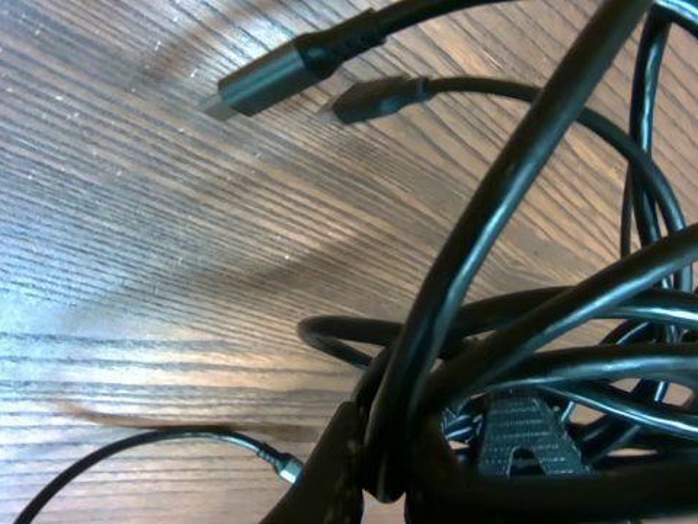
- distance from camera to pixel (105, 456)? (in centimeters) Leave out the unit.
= 21.5
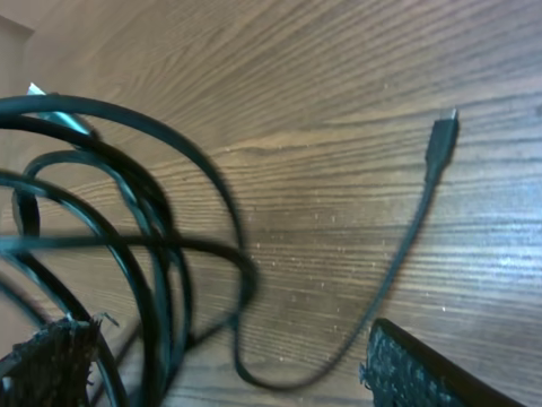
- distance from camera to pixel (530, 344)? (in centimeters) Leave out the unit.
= 17.4
